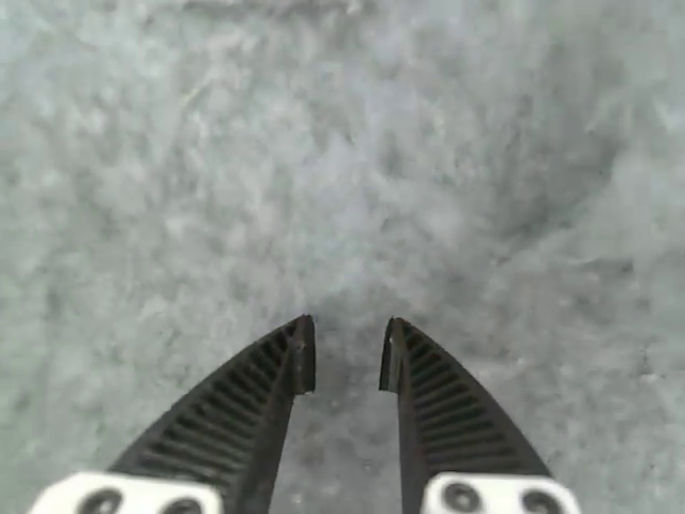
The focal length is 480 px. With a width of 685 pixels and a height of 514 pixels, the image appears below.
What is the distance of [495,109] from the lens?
123 mm

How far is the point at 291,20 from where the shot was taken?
0.11 m

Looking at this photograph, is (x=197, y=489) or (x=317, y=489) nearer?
(x=197, y=489)

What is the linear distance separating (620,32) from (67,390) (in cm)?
16.3

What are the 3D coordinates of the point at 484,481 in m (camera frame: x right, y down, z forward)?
(0.022, 0.035, 0.074)

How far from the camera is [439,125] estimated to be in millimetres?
122

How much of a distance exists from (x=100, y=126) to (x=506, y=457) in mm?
106

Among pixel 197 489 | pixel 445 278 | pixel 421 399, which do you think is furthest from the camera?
pixel 445 278

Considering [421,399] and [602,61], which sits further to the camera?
[602,61]

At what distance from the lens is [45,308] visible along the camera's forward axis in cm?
11.2

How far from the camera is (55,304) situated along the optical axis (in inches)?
4.41

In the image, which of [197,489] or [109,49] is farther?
[109,49]

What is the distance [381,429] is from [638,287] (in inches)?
3.16

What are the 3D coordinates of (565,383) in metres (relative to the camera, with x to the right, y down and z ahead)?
(0.063, 0.036, 0.134)

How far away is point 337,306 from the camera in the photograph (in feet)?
0.40

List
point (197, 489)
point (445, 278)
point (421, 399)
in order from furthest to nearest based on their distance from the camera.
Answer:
point (445, 278) → point (421, 399) → point (197, 489)

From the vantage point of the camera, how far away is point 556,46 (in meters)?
0.12

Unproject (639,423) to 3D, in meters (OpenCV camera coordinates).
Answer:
(0.086, 0.049, 0.139)

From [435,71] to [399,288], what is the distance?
5.4 centimetres

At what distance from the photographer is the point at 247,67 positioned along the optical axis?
4.42 inches

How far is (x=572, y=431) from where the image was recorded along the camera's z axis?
0.14 m

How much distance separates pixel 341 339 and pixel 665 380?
9.5 centimetres
